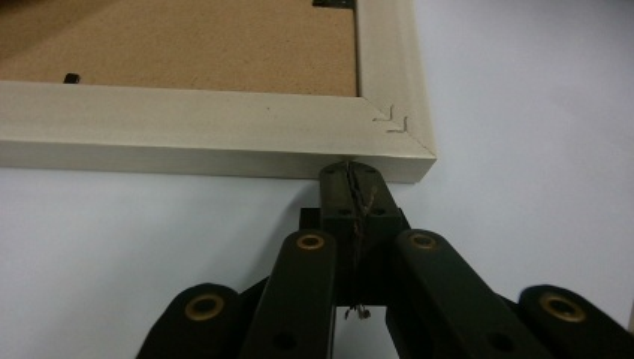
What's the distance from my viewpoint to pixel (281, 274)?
6.3 centimeters.

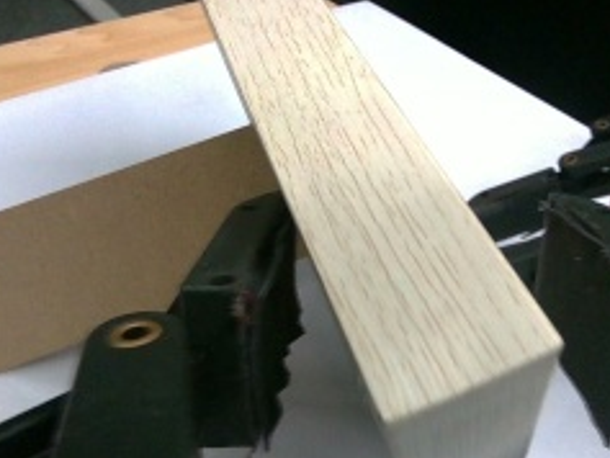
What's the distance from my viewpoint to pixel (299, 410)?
24.9 centimeters.

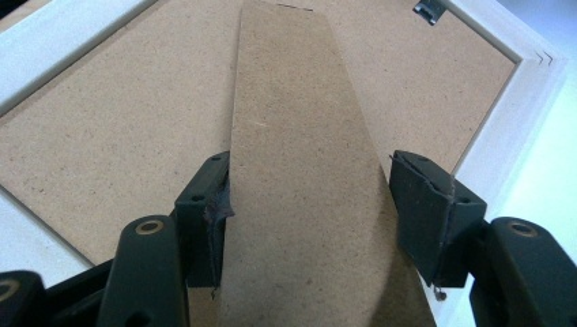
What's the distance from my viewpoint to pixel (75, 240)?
12.1 centimeters.

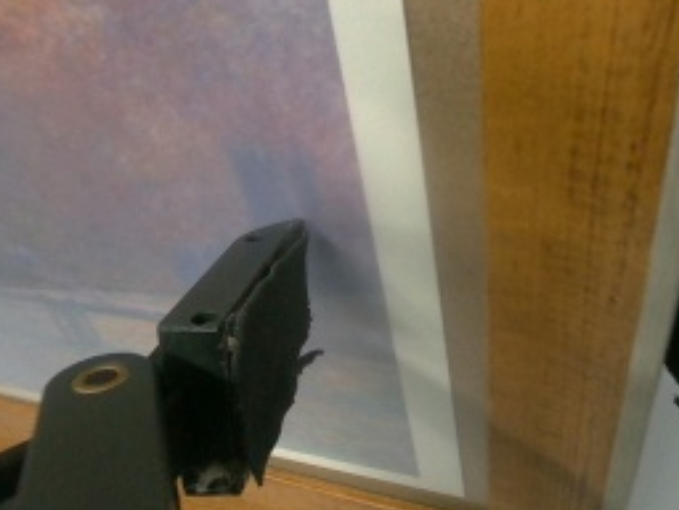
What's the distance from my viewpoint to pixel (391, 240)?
8.1 centimeters.

